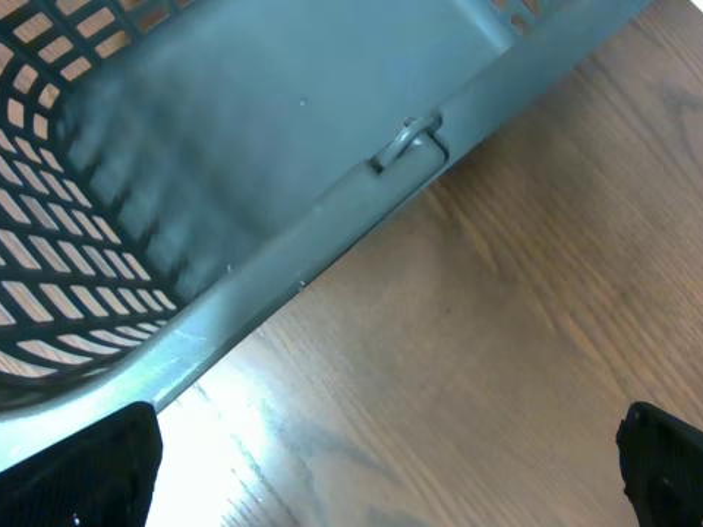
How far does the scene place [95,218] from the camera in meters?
0.371

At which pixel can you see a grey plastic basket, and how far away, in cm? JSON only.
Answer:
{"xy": [208, 192], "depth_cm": 39.5}

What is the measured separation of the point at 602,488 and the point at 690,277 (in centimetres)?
20.6

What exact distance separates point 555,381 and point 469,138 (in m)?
0.325

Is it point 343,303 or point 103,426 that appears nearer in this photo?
point 103,426

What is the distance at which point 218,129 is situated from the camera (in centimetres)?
40.3

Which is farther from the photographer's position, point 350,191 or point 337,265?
point 337,265

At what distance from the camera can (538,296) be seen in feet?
1.345

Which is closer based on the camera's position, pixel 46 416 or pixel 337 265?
pixel 46 416

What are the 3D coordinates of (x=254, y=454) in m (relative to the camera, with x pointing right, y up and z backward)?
(-0.078, -0.154, -0.389)

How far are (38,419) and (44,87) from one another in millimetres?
339

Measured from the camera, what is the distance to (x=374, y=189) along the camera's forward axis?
0.441 ft

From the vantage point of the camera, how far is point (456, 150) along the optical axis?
0.463 ft

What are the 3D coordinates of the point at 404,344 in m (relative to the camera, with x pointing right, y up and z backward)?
(0.046, -0.069, -0.402)

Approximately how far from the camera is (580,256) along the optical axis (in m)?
0.416

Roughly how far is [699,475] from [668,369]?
41.2cm

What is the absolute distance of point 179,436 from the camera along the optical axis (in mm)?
391

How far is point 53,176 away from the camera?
0.353 meters
